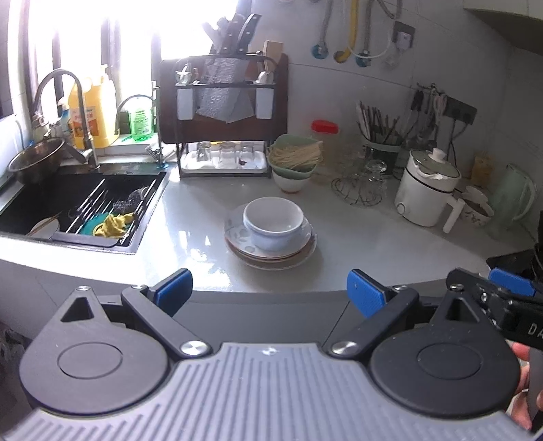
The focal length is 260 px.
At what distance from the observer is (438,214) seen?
655 millimetres

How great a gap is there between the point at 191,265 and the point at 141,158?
58.6 cm

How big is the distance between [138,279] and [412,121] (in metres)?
1.02

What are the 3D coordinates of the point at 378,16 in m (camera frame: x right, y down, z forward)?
(0.367, -0.690, 0.614)

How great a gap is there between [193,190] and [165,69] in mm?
380

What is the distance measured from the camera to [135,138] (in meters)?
0.88

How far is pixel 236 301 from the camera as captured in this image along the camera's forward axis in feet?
1.57

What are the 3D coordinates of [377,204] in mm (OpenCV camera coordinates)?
(328, -48, 753)

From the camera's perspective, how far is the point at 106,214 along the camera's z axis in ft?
2.32

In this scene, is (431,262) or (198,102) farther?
(198,102)

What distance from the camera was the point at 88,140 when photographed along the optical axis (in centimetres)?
71.1

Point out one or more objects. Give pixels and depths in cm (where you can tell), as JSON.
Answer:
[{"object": "black sink", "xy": [76, 206]}, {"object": "white bowl", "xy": [272, 222], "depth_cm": 56.1}, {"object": "dish rack", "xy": [224, 113], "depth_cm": 67.9}, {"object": "white electric pot", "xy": [428, 188], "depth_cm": 61.2}, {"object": "glass holder", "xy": [361, 187]}, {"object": "pale counter", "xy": [373, 244], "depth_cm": 60.8}]

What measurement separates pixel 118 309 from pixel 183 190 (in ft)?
2.24

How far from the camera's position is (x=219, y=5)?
0.63 m

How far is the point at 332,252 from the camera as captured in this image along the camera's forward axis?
1.882 feet

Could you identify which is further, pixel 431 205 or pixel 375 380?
pixel 431 205

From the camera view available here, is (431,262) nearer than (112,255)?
No

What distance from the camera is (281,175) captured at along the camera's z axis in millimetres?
699
